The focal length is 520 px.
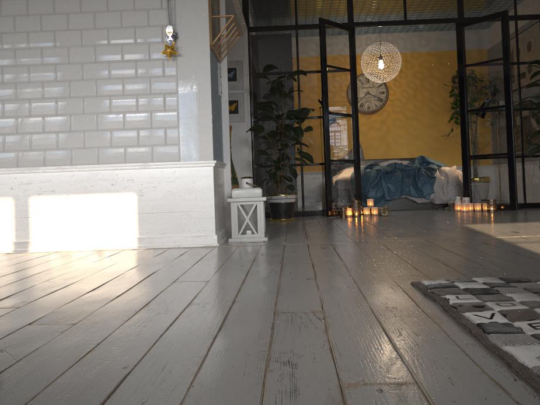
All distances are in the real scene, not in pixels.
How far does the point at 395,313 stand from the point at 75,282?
1.52 m

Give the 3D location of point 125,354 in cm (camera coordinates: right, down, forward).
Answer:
(-37, 39, 135)

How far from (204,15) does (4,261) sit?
2.07 meters

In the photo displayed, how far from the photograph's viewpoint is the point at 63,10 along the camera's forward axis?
360 cm

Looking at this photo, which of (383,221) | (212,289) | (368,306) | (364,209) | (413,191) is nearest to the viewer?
(368,306)

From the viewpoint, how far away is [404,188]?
21.9ft

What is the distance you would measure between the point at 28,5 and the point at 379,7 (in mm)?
4176

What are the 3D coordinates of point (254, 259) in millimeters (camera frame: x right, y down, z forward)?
(-83, 316, 2886)

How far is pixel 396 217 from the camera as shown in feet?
18.3

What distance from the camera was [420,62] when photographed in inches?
348

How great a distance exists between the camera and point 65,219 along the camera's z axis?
3.68m

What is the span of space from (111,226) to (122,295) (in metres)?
1.68

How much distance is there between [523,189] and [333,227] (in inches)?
118

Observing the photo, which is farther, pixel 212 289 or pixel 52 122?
pixel 52 122

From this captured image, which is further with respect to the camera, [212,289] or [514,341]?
[212,289]

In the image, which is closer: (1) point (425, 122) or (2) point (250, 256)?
(2) point (250, 256)

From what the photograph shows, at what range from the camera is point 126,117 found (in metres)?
3.61

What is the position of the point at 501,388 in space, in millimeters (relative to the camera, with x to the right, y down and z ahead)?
(458, 366, 1036)

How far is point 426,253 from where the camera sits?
2879 millimetres

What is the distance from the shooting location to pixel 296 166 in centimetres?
637

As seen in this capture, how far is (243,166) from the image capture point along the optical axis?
6.25m

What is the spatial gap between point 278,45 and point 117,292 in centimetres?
482

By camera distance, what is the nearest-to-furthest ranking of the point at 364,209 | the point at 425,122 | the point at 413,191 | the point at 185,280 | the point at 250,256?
the point at 185,280, the point at 250,256, the point at 364,209, the point at 413,191, the point at 425,122
